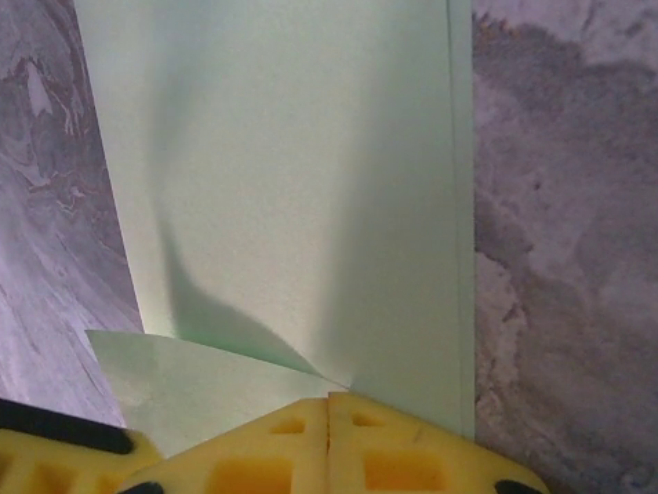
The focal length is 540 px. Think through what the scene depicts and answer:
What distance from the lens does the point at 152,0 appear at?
101 mm

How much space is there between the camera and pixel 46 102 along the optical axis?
17.0 centimetres

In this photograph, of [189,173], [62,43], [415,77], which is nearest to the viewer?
[415,77]

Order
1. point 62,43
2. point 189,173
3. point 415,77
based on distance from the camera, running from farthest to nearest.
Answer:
point 62,43
point 189,173
point 415,77

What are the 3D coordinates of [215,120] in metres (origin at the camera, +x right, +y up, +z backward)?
(-0.020, 0.023, -0.096)

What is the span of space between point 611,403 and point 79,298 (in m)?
0.189

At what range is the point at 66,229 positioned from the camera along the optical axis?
0.623 feet

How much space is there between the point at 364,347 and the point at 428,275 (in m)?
0.019

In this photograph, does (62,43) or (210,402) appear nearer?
(210,402)

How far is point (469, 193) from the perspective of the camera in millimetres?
64

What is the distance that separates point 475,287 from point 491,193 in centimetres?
1.2

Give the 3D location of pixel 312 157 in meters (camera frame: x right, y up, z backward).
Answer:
(-0.002, 0.013, -0.081)

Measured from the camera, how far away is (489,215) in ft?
0.208

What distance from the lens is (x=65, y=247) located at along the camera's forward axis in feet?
0.648

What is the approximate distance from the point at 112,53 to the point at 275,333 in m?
0.074

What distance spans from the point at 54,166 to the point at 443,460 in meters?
0.165

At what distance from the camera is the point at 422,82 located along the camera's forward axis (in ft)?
0.208

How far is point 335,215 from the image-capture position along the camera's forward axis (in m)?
0.081

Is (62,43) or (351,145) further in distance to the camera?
(62,43)

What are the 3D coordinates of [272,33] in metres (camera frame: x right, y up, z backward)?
(-0.008, 0.032, -0.079)

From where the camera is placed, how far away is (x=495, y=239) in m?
0.063

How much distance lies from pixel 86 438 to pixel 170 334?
33 mm
